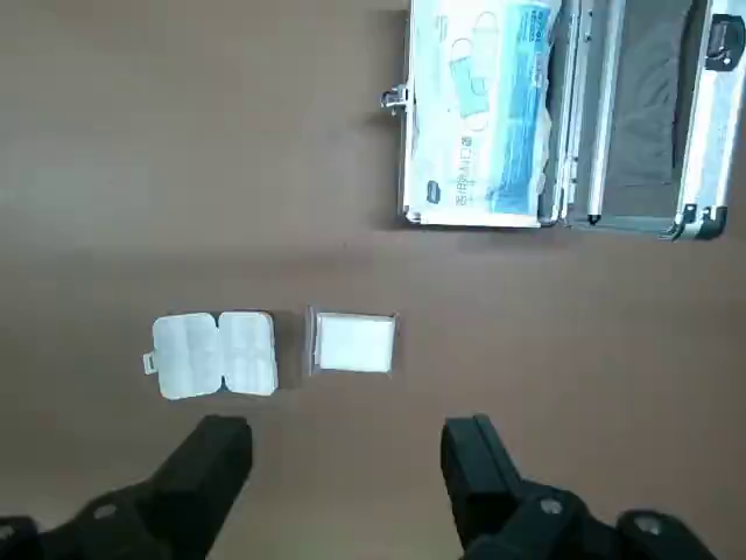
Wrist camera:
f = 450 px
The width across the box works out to 7.5 cm.
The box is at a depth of 57.8 cm.
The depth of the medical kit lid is 36.3 cm.
